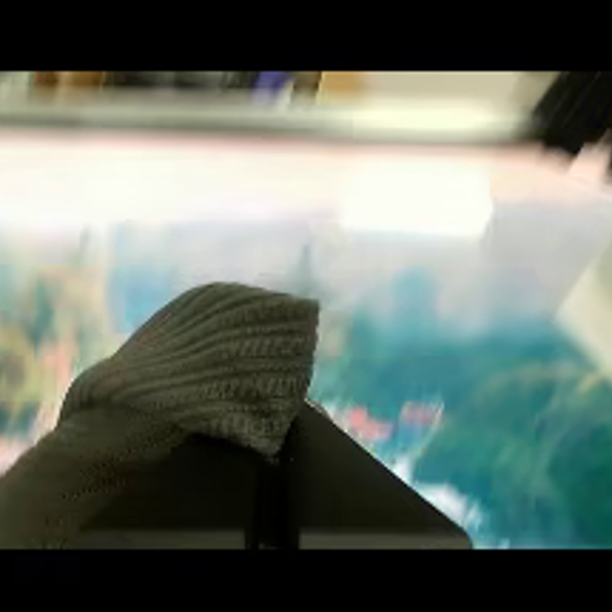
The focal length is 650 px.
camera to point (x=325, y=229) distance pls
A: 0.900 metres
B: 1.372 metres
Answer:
A
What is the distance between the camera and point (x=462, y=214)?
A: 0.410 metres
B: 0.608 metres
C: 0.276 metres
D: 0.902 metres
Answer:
D
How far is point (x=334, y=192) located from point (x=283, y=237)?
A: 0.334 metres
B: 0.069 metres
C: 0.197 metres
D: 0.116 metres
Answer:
D
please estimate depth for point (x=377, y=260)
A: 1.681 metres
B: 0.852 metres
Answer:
B
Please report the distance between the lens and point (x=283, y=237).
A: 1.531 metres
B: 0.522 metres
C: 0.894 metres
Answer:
C
